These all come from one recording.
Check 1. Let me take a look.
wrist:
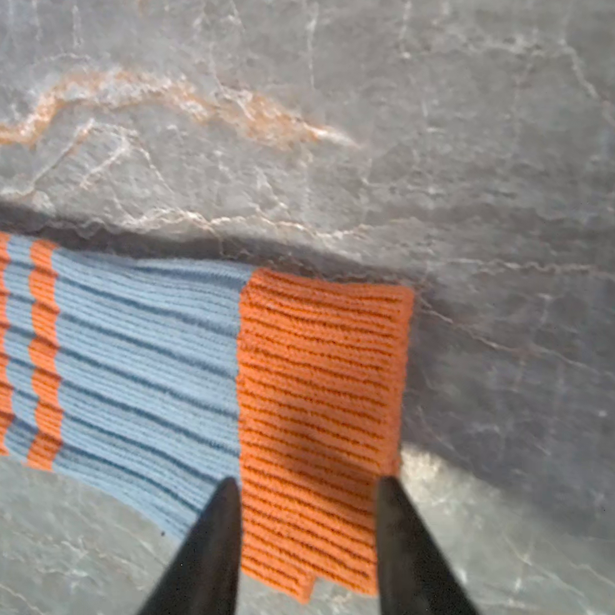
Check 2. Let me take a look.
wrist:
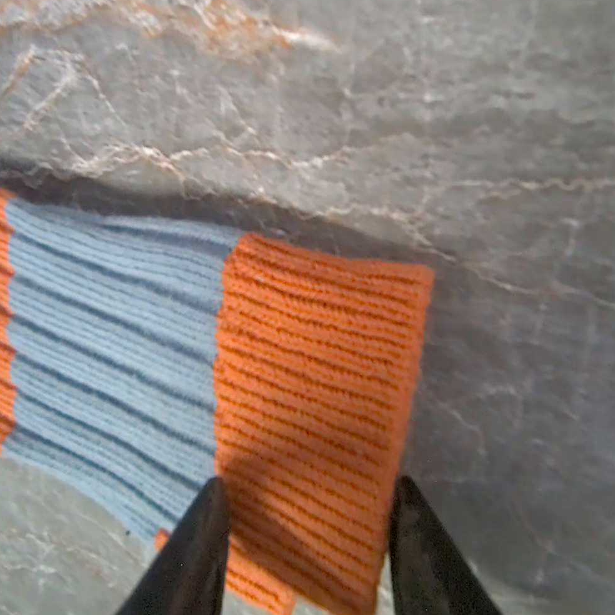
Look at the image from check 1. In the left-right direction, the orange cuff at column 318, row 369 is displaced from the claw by 0.3cm to the right.
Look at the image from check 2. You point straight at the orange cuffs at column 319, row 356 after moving 0.2cm to the right and 3.5cm up.
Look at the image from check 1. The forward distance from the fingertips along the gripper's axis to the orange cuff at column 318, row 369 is 2.0cm.
